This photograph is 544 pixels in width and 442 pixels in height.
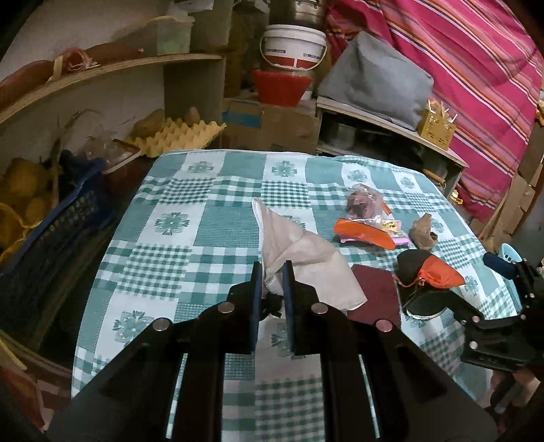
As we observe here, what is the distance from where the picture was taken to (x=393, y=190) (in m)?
0.402

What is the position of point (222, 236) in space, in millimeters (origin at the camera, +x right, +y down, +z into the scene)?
(-60, 24, 255)

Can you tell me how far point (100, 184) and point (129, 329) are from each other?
28.6cm

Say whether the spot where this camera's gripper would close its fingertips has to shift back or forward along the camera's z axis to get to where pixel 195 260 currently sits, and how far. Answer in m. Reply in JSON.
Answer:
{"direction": "forward", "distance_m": 0.092}

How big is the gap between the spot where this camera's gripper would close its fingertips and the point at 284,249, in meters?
0.017

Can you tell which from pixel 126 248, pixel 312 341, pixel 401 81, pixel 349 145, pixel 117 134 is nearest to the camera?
pixel 312 341

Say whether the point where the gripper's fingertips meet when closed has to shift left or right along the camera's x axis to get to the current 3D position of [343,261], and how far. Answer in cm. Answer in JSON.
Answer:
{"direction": "right", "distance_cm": 5.5}

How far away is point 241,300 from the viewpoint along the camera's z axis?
78 mm

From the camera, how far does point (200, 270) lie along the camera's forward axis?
0.214m

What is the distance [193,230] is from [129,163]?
0.276 meters

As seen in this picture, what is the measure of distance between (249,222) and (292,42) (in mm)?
852

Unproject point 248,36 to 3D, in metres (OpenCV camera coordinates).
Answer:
(-0.111, -0.863, 0.729)

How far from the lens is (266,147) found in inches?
29.15

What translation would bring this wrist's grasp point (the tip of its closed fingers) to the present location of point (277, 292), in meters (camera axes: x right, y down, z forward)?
(0.004, 0.011, -0.011)

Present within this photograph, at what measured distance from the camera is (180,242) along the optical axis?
0.237 meters

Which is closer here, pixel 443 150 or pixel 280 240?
pixel 280 240

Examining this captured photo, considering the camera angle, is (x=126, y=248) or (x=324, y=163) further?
(x=324, y=163)

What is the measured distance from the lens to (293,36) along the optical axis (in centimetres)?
64.1

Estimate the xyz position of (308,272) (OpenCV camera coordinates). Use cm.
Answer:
(2.4, 3.7, 13.4)

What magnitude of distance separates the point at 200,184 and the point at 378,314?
0.312 metres

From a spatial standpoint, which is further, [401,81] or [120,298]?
[401,81]

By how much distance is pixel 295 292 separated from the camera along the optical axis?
0.084 metres

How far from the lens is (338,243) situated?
0.268 m

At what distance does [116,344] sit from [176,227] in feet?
0.543

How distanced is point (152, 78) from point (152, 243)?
69.0 centimetres

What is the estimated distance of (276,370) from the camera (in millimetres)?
146

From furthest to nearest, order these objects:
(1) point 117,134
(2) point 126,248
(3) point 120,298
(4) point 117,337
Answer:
(1) point 117,134, (2) point 126,248, (3) point 120,298, (4) point 117,337
